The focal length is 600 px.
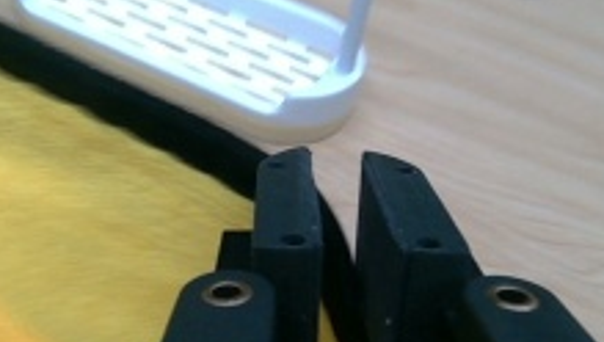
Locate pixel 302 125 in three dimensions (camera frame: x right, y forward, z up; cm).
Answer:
(0.0, 24.2, 1.8)

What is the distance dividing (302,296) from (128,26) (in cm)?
21.8

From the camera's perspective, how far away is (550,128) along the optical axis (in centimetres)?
28.5

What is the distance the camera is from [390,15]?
33.3 centimetres

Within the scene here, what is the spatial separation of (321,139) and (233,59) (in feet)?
0.173

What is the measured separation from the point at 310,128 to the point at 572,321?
182mm

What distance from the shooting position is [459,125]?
0.275 meters

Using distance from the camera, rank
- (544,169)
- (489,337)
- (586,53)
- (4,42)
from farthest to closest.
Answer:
(586,53)
(544,169)
(4,42)
(489,337)

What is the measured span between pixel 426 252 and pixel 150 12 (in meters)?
0.230

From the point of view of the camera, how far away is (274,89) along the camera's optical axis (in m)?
0.251

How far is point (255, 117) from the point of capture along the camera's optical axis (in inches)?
9.39

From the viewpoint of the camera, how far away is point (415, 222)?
0.084 meters

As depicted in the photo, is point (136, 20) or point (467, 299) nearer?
point (467, 299)

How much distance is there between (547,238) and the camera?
0.235 m

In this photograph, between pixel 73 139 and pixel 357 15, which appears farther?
pixel 357 15

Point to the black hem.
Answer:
(158, 136)

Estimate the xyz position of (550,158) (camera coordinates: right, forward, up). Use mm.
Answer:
(110, 269, 5)

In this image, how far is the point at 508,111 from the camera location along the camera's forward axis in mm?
289
